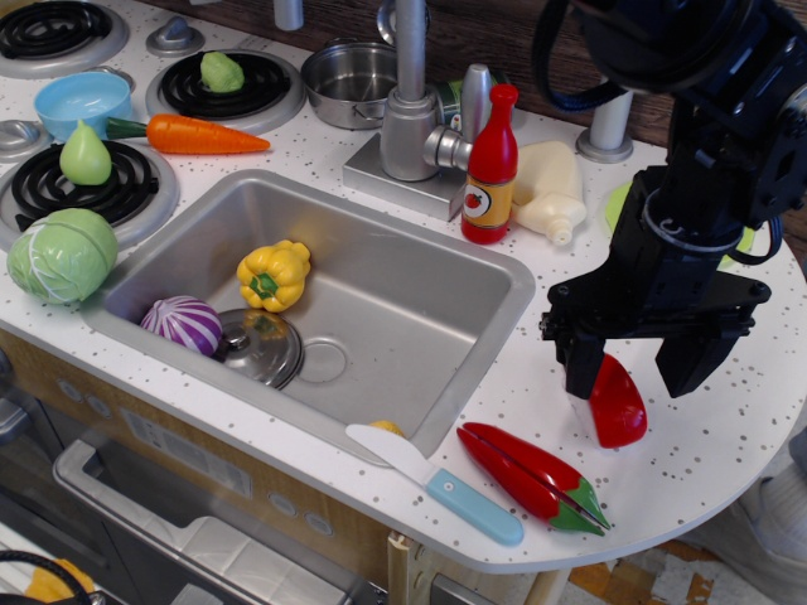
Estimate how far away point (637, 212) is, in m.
0.337
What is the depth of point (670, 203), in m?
0.309
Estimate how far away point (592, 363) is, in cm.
35.8
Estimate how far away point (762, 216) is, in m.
0.294
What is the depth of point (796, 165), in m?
0.280
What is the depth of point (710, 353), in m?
0.362
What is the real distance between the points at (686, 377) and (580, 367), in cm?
6.1
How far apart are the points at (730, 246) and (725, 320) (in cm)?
6.5
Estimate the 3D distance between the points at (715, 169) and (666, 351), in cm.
14.0
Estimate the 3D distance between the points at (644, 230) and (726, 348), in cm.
7.7
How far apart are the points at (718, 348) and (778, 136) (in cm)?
13.1
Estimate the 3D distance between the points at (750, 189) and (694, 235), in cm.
3.1
